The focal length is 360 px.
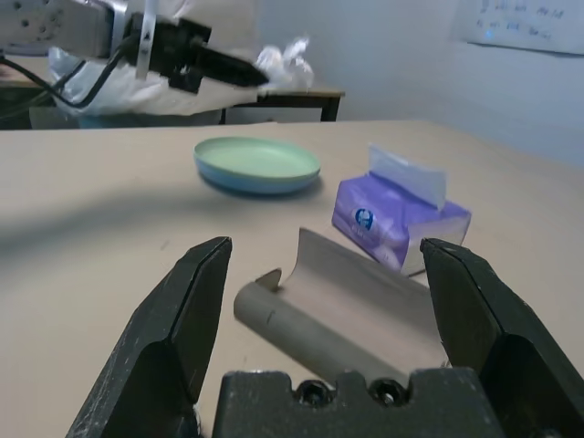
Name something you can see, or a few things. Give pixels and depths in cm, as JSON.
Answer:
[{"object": "plates", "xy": [257, 165], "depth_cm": 54.9}]

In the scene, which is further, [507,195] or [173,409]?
[507,195]

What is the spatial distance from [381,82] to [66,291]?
1.95 meters

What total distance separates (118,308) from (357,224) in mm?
245

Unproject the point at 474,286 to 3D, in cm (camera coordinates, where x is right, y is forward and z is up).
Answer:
(4.7, 9.0, -1.7)

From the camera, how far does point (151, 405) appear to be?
74mm

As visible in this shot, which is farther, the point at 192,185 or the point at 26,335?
the point at 192,185

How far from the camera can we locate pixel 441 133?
107.1 centimetres

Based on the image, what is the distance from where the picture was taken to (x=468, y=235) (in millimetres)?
471

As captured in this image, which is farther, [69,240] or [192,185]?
[192,185]

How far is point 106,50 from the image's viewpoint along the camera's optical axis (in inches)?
13.08

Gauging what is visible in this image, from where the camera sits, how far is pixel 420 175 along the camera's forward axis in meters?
0.35

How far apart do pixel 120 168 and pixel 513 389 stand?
512mm

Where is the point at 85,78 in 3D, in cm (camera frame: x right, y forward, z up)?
(-36.4, 63.4, 25.1)

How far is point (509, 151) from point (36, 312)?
110.2 cm

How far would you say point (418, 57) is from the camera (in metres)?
1.73

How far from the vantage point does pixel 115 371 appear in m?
0.07

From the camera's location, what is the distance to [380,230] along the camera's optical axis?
0.36 metres
